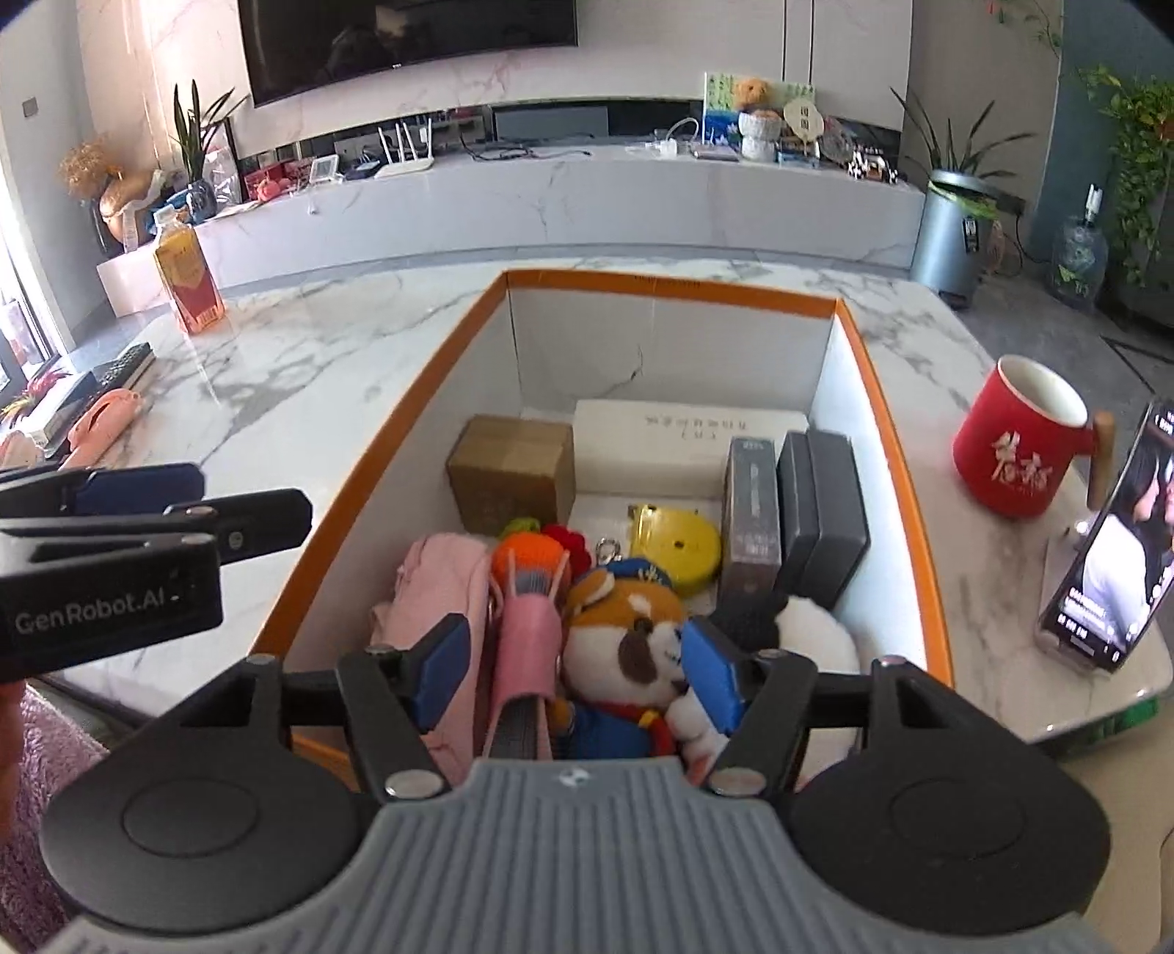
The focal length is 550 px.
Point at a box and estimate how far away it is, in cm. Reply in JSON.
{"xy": [511, 468], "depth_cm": 26.5}
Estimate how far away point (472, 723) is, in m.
0.17
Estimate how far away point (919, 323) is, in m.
0.50
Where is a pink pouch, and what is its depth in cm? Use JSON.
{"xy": [442, 577], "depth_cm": 20.5}
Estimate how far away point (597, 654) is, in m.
0.19
